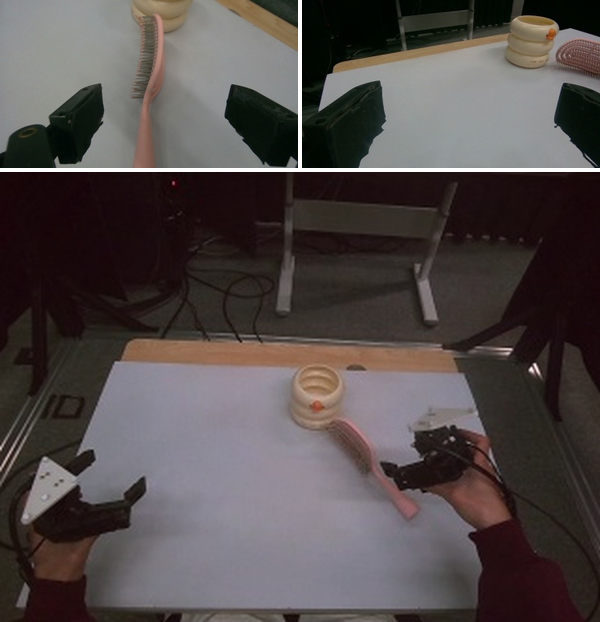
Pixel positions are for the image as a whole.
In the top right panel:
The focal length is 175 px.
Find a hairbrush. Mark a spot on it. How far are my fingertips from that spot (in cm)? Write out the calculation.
Where the fingertips would meet: pixel (468, 92), depth ~ 11.2 cm
Hairbrush: pixel (590, 58), depth ~ 36.4 cm
Forward = object depth - fingertip depth = 36.4 - 11.2 = 25.2 cm
Right of the fingertips ~ 28.0 cm
Down from the fingertips ~ -5.7 cm
Distance = sqrt(forward**2 + right**2 + down**2) = sqrt(25.2**2 + 28.0**2 + (-5.7)**2) = 38.1 cm
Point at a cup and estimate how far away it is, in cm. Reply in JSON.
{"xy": [532, 42], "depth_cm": 36.8}
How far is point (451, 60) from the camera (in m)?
0.432
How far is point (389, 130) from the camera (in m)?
0.252
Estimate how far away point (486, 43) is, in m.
0.573
